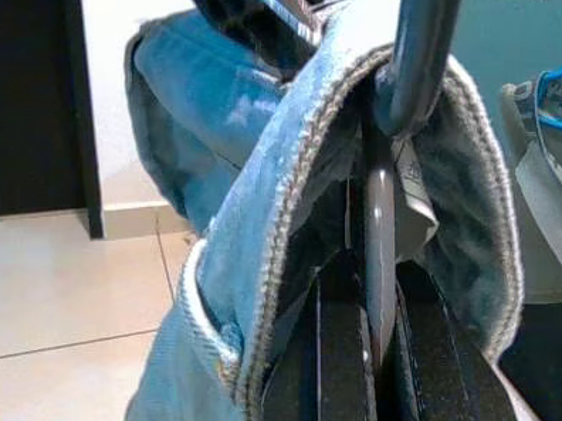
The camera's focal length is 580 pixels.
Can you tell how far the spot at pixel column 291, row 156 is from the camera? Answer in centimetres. 7.8 cm
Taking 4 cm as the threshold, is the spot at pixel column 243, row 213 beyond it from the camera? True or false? true
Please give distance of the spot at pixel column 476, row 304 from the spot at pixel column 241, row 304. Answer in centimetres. 4.4 cm
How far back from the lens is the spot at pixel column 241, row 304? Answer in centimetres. 9.1 cm
